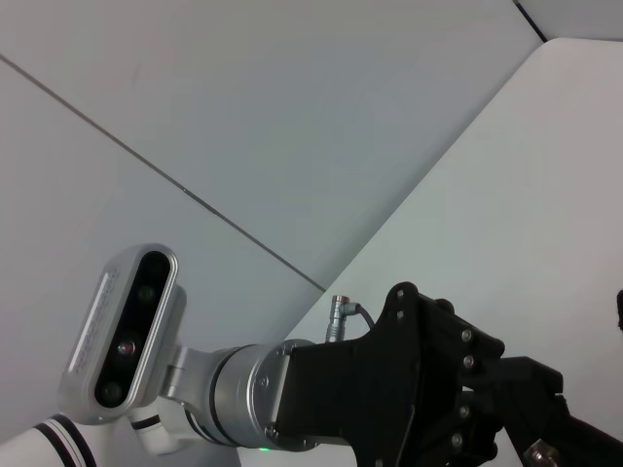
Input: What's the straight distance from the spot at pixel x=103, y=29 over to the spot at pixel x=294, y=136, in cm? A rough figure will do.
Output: about 23 cm
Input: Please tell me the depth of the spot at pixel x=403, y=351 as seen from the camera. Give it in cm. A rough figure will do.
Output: about 23 cm
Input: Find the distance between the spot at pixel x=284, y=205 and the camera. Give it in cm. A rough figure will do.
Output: about 71 cm
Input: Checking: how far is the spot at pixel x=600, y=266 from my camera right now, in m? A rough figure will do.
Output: about 0.46 m
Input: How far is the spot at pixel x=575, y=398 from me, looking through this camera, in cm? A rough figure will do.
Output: about 41 cm
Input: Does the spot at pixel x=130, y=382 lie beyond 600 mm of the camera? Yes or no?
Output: no
